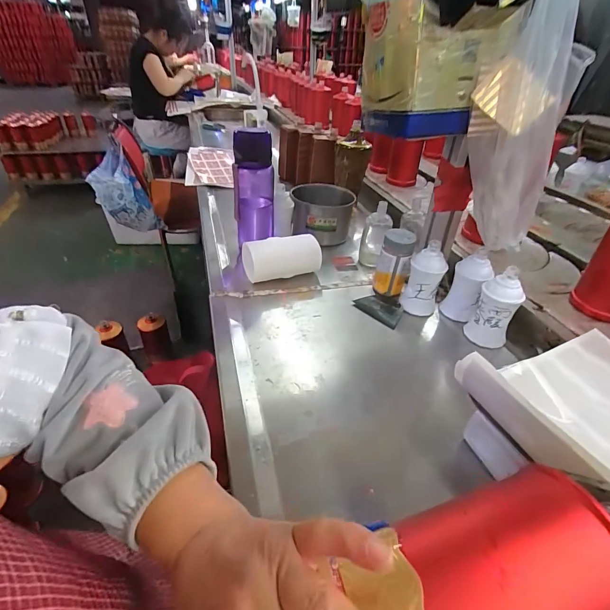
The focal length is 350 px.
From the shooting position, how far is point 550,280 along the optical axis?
0.63 meters

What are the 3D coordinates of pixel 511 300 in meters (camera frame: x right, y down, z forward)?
(0.282, -0.006, 0.481)

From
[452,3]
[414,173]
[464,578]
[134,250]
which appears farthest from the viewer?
[134,250]

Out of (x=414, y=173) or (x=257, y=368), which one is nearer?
(x=257, y=368)

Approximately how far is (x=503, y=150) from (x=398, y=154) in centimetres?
65.9

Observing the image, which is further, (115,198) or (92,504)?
(115,198)

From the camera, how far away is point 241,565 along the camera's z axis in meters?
0.18

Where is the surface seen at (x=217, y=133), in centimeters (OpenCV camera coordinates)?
(-41.6, -81.8, 167.1)

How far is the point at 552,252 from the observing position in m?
0.71

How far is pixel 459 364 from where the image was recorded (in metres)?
0.34

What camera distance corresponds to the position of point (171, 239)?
202.7cm

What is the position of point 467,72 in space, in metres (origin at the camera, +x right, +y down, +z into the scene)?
(0.184, -0.263, 0.399)

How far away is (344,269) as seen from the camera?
2.252ft

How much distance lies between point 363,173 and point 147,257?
1443mm

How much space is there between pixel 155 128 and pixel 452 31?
2.23 metres

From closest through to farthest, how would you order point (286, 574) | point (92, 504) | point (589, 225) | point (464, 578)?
point (286, 574)
point (464, 578)
point (92, 504)
point (589, 225)

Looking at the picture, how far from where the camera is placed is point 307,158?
1.01m

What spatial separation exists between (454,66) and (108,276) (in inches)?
77.82

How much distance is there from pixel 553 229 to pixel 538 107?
1.534 feet

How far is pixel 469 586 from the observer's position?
18.9 centimetres

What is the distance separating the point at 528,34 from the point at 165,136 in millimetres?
2225

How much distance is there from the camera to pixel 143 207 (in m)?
1.26

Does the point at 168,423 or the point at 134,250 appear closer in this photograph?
the point at 168,423
